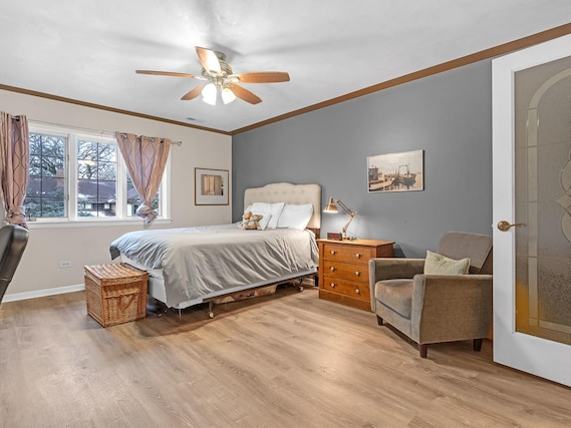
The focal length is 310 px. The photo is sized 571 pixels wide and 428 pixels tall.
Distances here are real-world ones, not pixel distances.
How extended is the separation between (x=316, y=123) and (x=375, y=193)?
1.44 meters

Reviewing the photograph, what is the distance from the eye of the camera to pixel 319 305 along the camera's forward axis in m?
3.61

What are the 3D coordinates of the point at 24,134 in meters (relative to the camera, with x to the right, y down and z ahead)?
(-3.18, -0.97, 3.71)

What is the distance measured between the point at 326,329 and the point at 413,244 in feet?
4.76

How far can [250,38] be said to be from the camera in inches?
106

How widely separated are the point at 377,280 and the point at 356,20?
2.23 meters

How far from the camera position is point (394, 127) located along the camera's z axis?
3706 mm

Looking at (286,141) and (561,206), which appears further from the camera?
(286,141)

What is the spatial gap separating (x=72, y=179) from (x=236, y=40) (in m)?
3.13

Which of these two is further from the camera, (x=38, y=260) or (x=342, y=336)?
(x=38, y=260)

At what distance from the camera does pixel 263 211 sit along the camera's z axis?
15.8 feet

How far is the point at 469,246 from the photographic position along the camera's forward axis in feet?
9.16

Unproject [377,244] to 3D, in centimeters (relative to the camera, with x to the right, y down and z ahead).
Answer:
(102, 33, 345)

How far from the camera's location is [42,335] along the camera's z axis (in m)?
2.70

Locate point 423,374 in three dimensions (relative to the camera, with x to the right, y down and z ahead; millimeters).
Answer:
(940, 1090, 2133)

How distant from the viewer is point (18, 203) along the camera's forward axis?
12.0 feet

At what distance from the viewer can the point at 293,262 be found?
3971mm

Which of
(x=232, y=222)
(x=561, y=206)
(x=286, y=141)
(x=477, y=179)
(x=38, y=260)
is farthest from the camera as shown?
(x=232, y=222)

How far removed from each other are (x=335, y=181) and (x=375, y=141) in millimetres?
770

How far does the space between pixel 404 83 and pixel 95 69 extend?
3.39 m

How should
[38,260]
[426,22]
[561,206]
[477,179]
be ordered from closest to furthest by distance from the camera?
[561,206] → [426,22] → [477,179] → [38,260]

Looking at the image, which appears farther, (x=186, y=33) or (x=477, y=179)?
(x=477, y=179)

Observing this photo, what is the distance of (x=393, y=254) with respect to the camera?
3.70 meters
